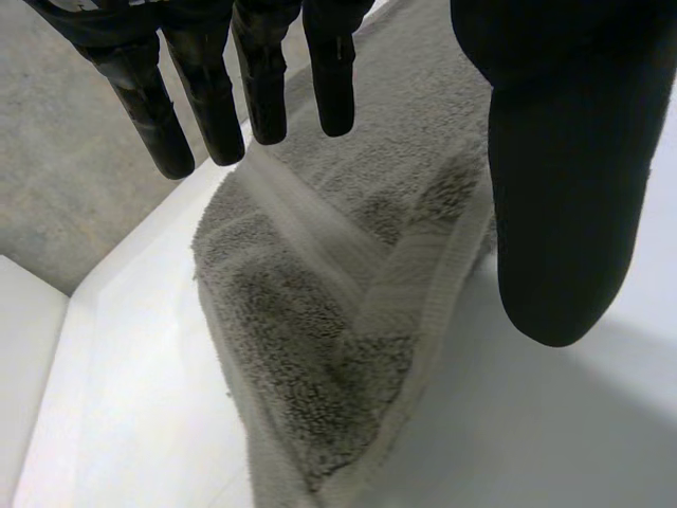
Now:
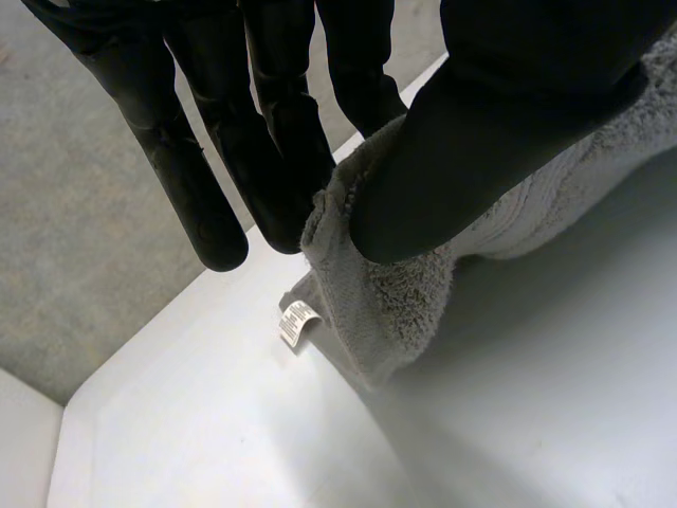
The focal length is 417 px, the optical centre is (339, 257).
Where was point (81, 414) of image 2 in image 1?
[85, 300]
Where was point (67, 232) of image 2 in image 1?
[51, 94]
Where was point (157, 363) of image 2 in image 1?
[162, 240]
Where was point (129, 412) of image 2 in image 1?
[131, 289]
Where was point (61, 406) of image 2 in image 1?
[67, 296]
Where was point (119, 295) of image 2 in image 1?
[120, 175]
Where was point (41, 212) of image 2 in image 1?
[17, 65]
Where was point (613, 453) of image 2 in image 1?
out of view
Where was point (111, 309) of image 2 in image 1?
[113, 191]
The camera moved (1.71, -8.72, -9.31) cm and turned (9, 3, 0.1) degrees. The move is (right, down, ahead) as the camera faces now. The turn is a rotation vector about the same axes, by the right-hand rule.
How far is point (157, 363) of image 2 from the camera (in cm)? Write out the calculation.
In image 1: (162, 240)
Lens distortion: small
Corrected for the turn = (162, 240) rotated by (-9, -3, -0.1) degrees = (134, 306)
Parallax in y = 306 - 363 = -57 px
Pixels from centre = 306 - 257 = 49 px
Depth = (focal length × move down - pixels from centre × move ahead) / parallax = (417 × (-8.72) - 49 × (-9.31)) / (-57) = (-3636.24 - (-456.19)) / (-57) = -3180.05 / (-57) = 55.8 cm
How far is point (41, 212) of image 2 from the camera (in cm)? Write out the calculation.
In image 1: (17, 65)
Lens distortion: small
Corrected for the turn = (17, 65) rotated by (-9, -3, -0.1) degrees = (1, 134)
Parallax in y = 134 - 212 = -78 px
Pixels from centre = 134 - 257 = -123 px
Depth = (focal length × move down - pixels from centre × move ahead) / parallax = (417 × (-8.72) - (-123) × (-9.31)) / (-78) = (-3636.24 - 1145.13) / (-78) = -4781.37 / (-78) = 61.3 cm
